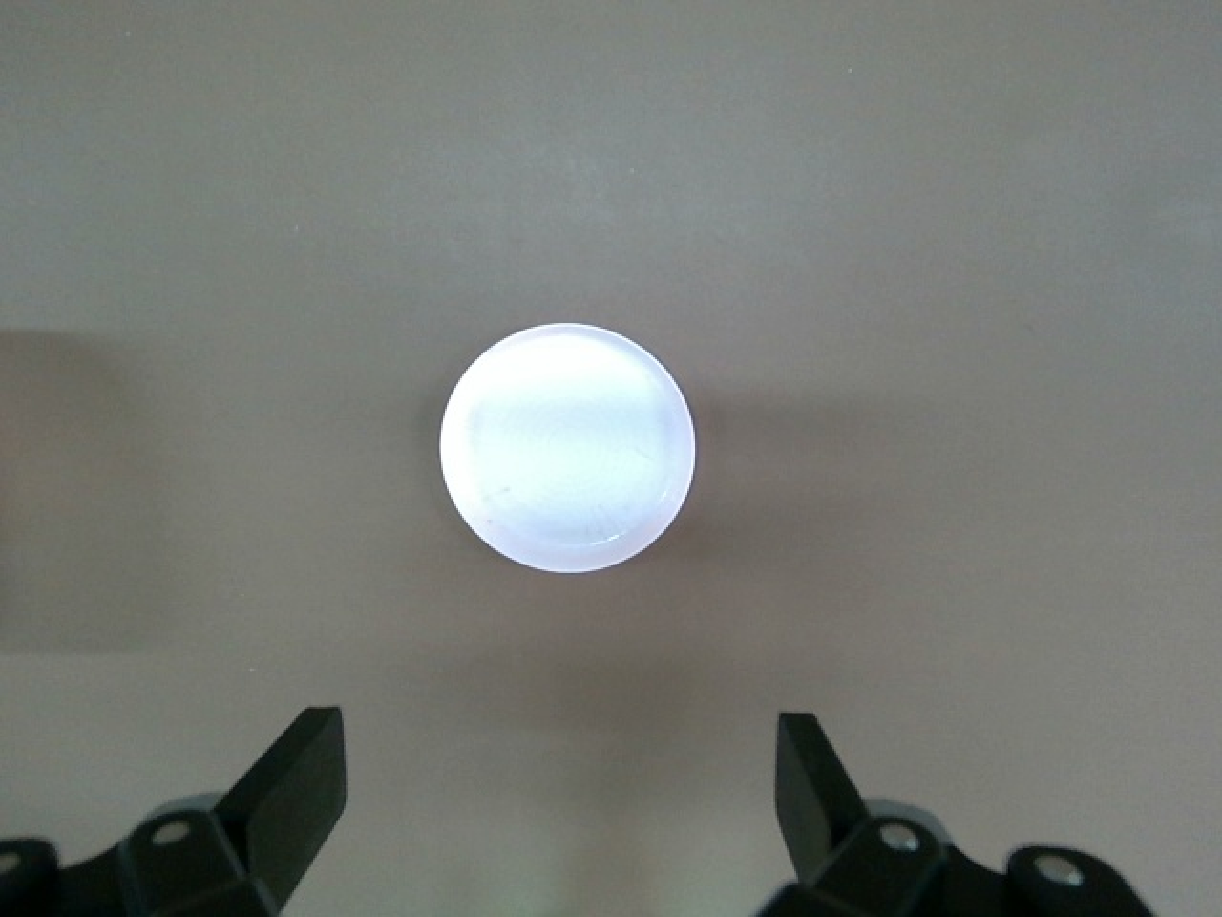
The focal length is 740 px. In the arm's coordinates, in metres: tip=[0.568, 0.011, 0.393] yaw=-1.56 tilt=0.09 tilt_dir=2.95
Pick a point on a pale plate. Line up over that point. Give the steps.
Pale plate: at (568, 446)
Going straight down, the gripper lands at: (604, 438)
Error right in the image ~ -0.027 m
Error up in the image ~ -0.006 m
Image right, in the arm's axes = (cos(yaw), sin(yaw)) = (cos(-1.56), sin(-1.56)) = (0.011, -1.000)
Image up, in the arm's axes = (-sin(yaw), cos(yaw)) = (1.000, 0.011)
Move = error right * image right + error up * image up = -0.027 * (0.011, -1.000) + (-0.006) * (1.000, 0.011) = (-0.006, 0.027) m
Target = tip + move = (0.568, 0.011) + (-0.006, 0.027) = (0.562, 0.038) m
Distance to move = sqrt((-0.006)**2 + 0.027**2) = 0.028 m
Lined up to begin with (within 0.02 m)? 0.028 >= 0.02, so no
